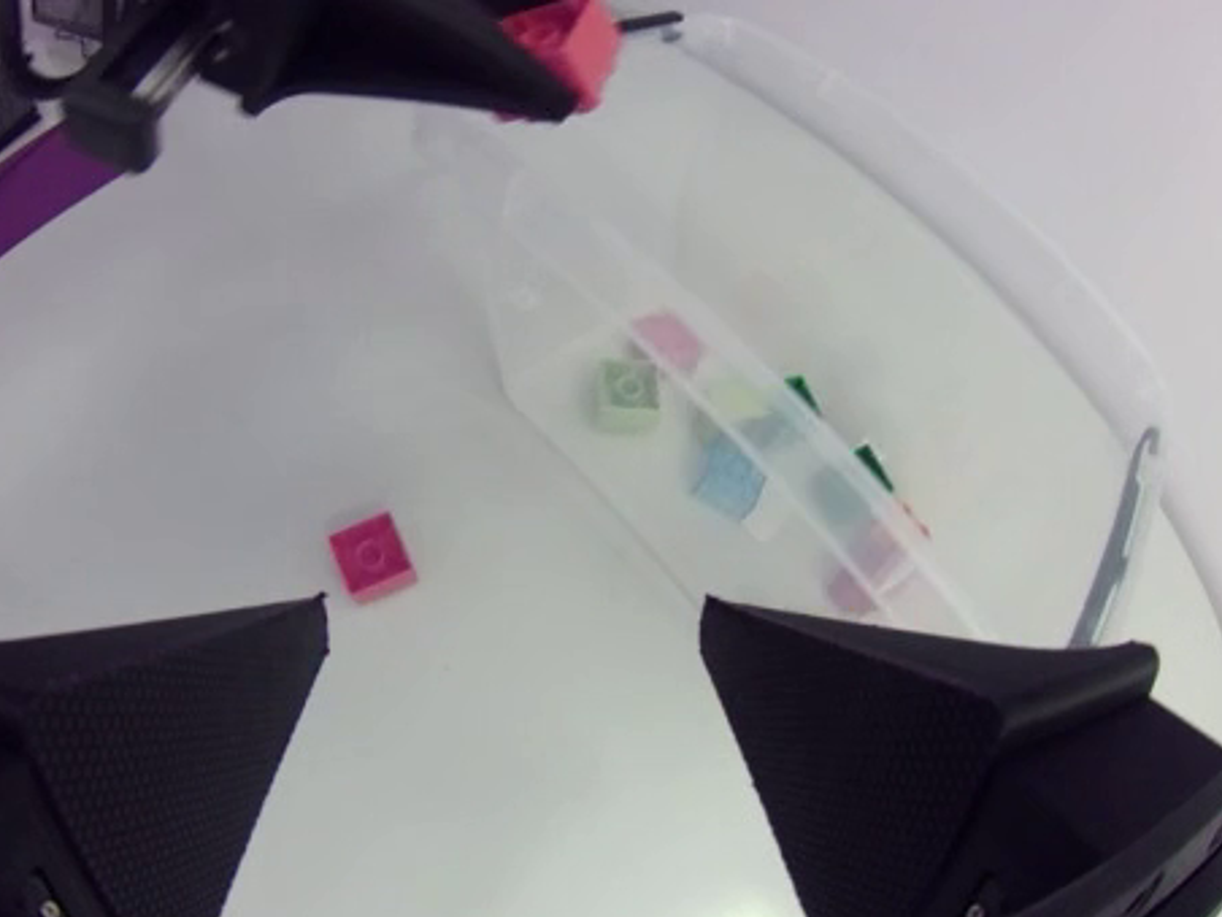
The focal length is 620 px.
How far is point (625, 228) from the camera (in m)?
0.32
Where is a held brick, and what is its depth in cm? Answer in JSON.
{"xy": [560, 50], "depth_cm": 12.6}
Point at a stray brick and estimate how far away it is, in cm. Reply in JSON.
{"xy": [369, 553], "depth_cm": 27.6}
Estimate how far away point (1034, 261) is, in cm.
18.2
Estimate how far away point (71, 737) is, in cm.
4.0
